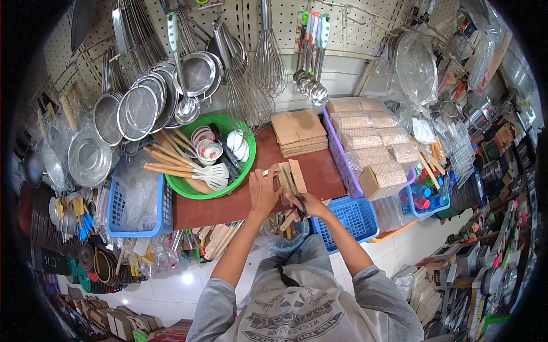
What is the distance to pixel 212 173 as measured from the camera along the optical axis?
0.618 m

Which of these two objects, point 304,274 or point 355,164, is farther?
point 355,164

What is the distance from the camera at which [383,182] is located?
43.9 centimetres

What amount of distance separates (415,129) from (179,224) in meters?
1.222

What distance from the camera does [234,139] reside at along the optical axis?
61.0 centimetres

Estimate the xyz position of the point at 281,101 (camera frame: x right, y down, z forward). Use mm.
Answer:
(0, -308, 716)

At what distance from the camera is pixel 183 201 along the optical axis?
623 mm

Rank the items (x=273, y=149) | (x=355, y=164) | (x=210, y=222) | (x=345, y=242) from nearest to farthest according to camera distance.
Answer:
1. (x=345, y=242)
2. (x=355, y=164)
3. (x=210, y=222)
4. (x=273, y=149)

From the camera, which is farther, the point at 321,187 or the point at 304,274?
the point at 321,187

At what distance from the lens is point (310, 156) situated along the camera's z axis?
759 mm

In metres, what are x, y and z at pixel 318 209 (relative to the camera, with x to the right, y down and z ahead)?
(0.106, 0.104, 0.477)

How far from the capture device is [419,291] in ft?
2.790

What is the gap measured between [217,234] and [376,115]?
0.999 meters

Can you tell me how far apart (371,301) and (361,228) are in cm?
91.8

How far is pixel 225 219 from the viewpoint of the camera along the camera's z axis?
0.610 meters

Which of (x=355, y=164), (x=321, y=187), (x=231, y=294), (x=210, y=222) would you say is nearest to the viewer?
(x=231, y=294)

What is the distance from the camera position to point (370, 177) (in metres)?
0.464

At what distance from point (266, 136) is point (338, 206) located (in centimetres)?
67.8

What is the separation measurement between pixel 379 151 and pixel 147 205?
2.973 feet

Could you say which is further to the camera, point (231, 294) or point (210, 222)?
point (210, 222)

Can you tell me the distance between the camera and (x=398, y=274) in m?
1.108

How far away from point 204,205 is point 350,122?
2.048ft

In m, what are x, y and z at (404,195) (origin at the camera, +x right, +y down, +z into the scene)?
(0.735, 0.141, 0.856)
